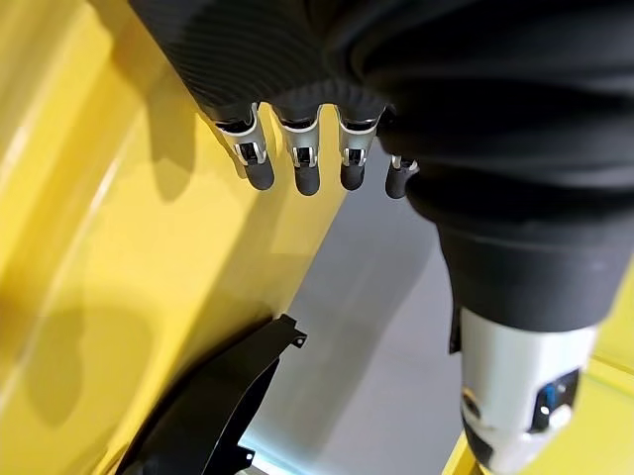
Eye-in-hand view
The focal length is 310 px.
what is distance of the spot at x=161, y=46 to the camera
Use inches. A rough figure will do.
roughly 3 inches
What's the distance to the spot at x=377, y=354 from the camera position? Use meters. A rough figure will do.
roughly 0.56 meters
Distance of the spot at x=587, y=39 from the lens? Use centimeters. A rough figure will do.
roughly 4 centimeters
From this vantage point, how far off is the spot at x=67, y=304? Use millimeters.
roughly 134 millimeters
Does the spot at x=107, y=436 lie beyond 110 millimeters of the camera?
yes
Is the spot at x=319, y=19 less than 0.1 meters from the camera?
yes
